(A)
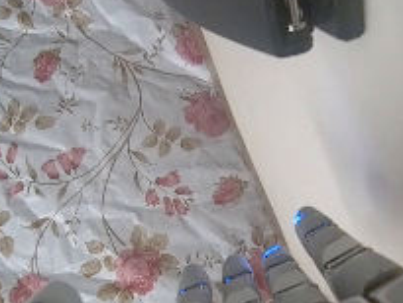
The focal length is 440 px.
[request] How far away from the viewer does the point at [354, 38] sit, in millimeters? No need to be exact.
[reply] Roughly 182mm
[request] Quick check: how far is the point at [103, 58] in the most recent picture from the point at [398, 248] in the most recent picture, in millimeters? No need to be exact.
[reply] Roughly 494mm
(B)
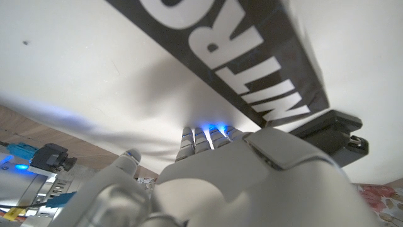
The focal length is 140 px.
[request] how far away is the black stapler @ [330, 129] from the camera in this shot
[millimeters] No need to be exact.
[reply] Roughly 146mm
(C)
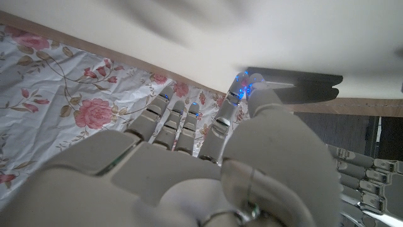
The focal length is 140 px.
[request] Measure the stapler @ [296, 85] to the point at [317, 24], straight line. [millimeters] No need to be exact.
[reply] Roughly 137mm
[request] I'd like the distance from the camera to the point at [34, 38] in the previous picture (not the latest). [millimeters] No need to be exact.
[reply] Roughly 131mm
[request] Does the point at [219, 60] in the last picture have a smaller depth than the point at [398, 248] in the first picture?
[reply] No
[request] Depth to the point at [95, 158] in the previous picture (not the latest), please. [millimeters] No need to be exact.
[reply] Roughly 556mm
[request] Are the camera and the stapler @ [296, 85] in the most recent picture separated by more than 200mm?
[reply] Yes
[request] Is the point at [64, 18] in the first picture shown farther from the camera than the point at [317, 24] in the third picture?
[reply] Yes
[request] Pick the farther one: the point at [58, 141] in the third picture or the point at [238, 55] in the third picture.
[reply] The point at [58, 141] in the third picture
